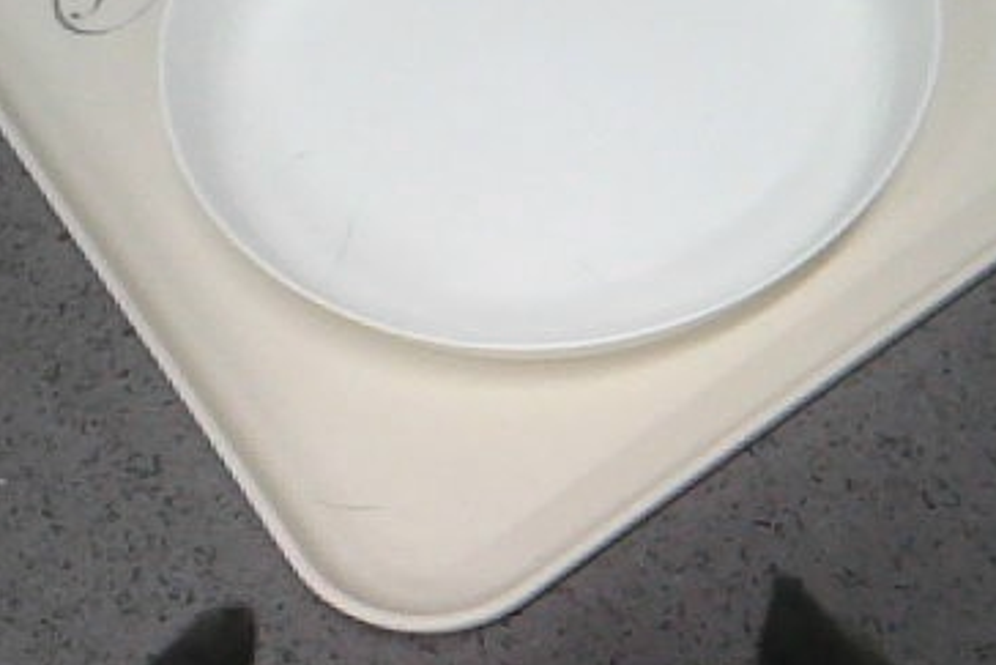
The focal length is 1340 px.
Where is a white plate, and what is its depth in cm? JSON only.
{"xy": [537, 75], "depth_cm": 33.1}
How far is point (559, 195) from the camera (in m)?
0.31
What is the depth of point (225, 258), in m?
0.32
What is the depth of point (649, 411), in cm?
28.8
